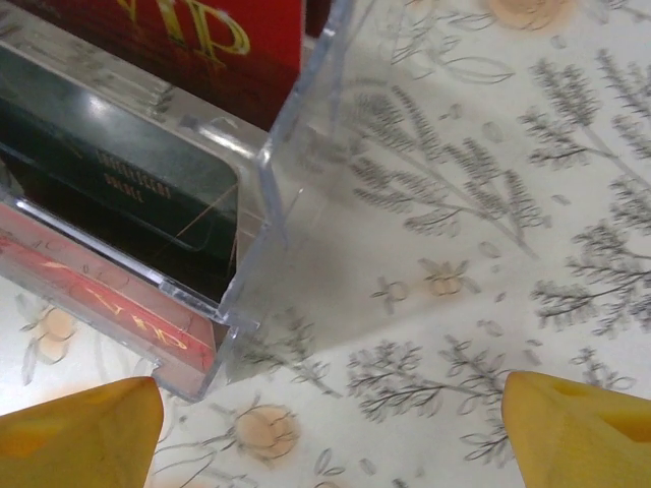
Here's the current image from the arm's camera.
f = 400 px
does pixel <350, 367> exceed 0.09 m in distance from the camera
(Y/N)
Y
What's the camera's distance to pixel <458, 462>?
0.116 m
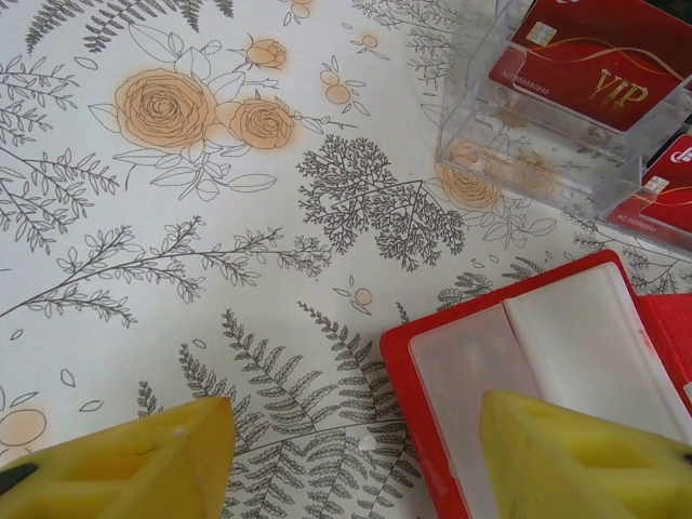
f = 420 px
does pixel <570, 413> exceed 0.06 m in distance from the camera
(Y/N)
Y
What's the camera's distance to pixel <511, 417>?
0.077 m
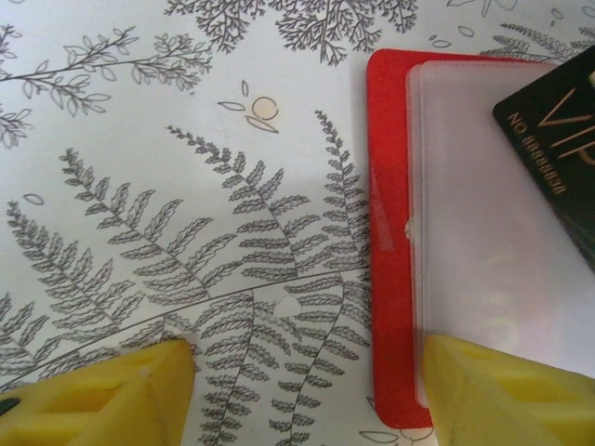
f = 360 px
does pixel <486, 126> exceed 0.06 m in distance from the camera
(Y/N)
Y
What's the camera's distance to pixel <249, 360>?
0.098 m
